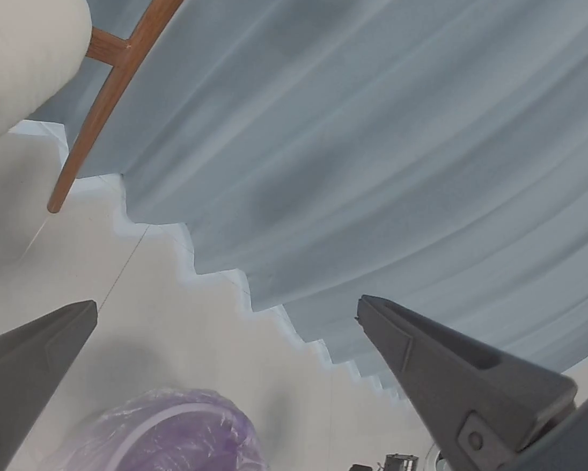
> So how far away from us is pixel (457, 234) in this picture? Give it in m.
0.638 meters
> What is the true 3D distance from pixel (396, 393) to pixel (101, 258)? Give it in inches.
55.0 inches
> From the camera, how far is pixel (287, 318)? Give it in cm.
89.8 centimeters
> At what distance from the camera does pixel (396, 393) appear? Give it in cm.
130.3 centimeters
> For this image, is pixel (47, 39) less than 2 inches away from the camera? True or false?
false
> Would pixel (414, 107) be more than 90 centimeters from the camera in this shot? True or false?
false
